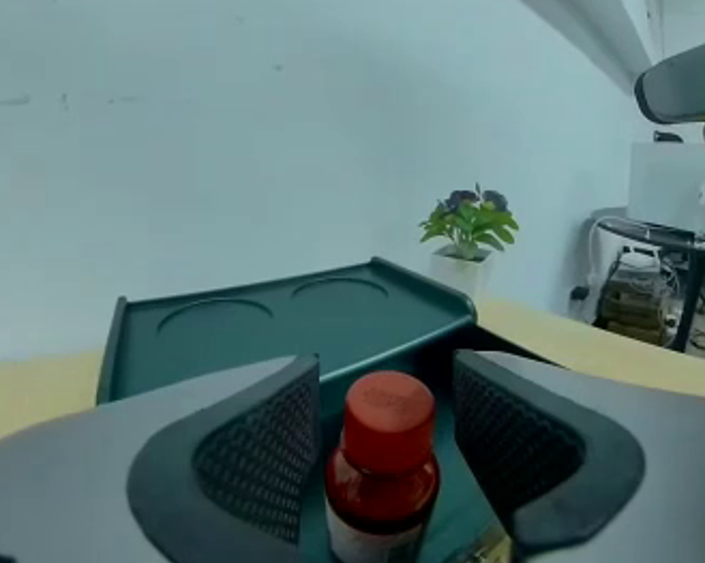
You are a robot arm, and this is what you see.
what depth is the spot at (487, 414) at
=> 3.3 in
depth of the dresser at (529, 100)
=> No dresser in view
Where in the image do you see a small bottle, and how far from the camera (in inches)?
=> (384, 476), 3.9 in
I need the actual distance from the spot at (656, 283) to the spot at (397, 172), not the on-screen one.
=> 65.0 in
